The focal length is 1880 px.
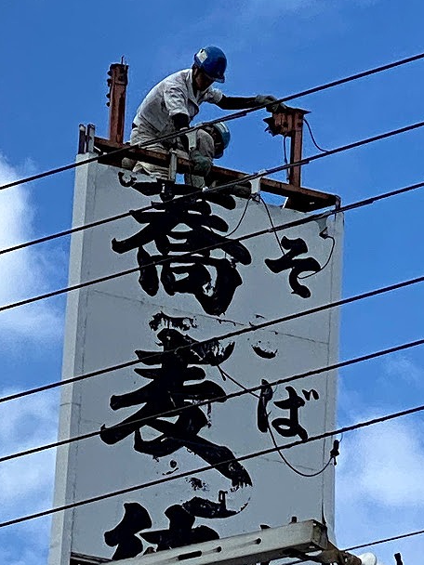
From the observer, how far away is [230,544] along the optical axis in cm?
847

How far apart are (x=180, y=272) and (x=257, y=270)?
761 mm

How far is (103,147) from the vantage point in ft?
53.4

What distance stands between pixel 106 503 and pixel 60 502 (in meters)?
0.40

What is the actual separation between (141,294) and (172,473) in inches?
62.5

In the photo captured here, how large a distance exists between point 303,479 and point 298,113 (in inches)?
141

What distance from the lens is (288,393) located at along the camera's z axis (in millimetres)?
16295

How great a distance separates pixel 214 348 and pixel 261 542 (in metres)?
7.57

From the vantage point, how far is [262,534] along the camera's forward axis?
27.5 feet

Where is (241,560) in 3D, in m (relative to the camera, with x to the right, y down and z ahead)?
(0.13, 1.25, 8.43)

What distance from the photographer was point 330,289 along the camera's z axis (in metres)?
16.9

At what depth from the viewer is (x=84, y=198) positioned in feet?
52.3

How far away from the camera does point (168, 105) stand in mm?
16729

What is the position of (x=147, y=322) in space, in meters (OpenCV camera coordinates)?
(-0.54, 0.34, 15.81)

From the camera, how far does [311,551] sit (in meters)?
8.34

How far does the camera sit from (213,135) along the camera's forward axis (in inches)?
669

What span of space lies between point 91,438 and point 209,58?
386 centimetres

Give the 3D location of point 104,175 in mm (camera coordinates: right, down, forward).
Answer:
(-924, -924, 16165)
